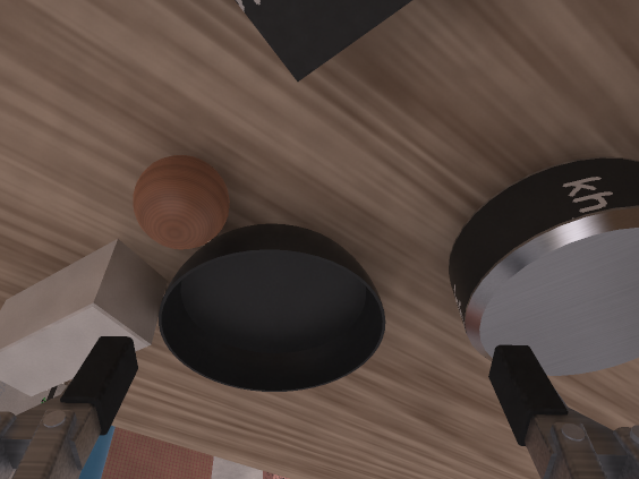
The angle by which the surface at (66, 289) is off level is 90°.
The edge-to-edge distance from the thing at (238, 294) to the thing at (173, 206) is 6 millimetres.
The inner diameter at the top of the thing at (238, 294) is 86 millimetres.
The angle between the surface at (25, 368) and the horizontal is 0°.
